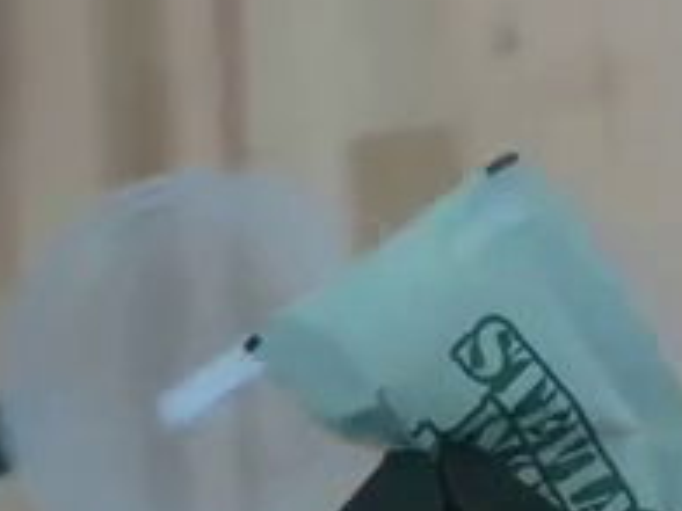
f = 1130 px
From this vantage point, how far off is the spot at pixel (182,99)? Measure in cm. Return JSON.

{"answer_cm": 40.2}

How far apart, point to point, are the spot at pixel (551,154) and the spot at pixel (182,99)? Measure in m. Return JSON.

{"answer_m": 0.130}

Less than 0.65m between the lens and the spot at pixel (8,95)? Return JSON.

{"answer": true}

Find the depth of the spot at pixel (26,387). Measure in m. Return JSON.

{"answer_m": 0.310}

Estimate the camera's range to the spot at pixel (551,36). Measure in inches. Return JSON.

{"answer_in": 14.9}

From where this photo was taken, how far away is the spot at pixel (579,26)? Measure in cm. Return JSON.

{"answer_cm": 37.7}

